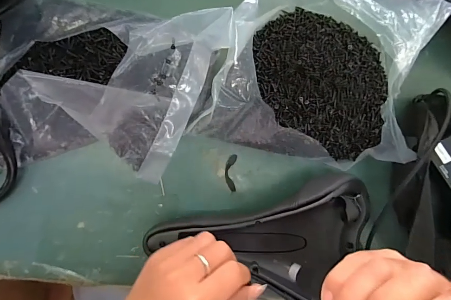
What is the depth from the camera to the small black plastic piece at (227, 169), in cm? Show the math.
Opposite edges: (232, 154), (230, 191)
True size parallel to the image plane: about 4.7 cm
Size in the image = sqrt((232 - 230)^2 + (191 - 154)^2) = 37 px
Focal length: about 320 px
Depth = focal length * true size / size in the image = 320 * 4.7 / 37 = 40.6 cm
